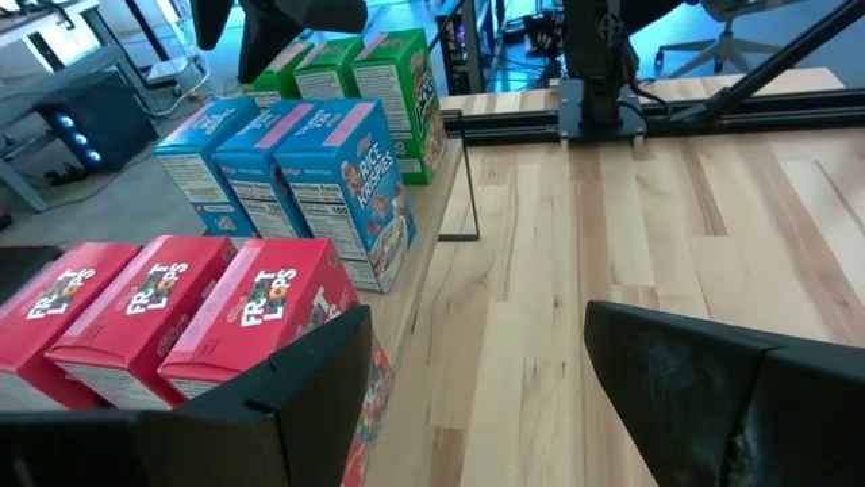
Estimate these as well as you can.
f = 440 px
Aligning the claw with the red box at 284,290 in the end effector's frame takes 2.8 in to the left and 0.8 in down.
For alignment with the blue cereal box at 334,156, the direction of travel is left.
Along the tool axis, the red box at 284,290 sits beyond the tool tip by 2.4 in.
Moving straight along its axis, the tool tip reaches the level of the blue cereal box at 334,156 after 6.2 in.
